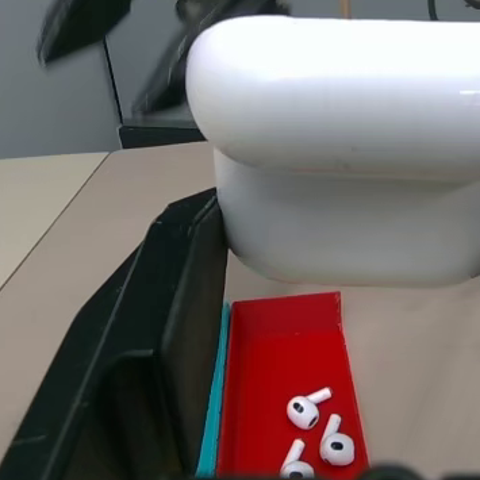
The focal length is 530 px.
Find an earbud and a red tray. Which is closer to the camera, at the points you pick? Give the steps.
Earbud: pixel (337, 446), depth: about 27.5 cm
Red tray: pixel (288, 350), depth: about 34.7 cm
Depths: 27.5 < 34.7
Closer: earbud
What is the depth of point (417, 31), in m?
0.07
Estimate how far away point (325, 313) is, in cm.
35.6
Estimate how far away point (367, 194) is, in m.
0.08
